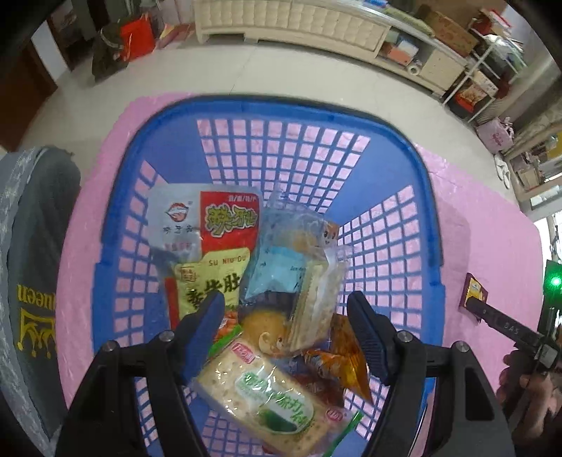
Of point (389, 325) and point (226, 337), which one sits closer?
point (389, 325)

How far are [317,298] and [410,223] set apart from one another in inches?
3.40

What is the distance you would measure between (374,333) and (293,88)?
41.82 inches

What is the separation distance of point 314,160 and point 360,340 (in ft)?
0.39

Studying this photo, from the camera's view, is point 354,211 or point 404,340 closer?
point 404,340

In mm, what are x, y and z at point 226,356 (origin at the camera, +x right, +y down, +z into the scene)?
(-44, 90, 139)

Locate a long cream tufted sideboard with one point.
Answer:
(299, 26)

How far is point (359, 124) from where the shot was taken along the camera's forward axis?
4.37 inches

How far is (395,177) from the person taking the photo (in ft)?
0.41

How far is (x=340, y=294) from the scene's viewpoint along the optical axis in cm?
17.7

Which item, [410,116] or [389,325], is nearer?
[389,325]

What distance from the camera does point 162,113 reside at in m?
0.10

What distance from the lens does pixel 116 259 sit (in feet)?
0.27

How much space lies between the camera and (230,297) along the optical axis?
14.3cm

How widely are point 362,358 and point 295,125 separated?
0.474ft

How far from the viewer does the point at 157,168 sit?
11.0 centimetres

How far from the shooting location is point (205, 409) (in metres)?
0.15

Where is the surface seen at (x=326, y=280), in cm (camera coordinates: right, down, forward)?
(3.1, 3.3, 15.8)
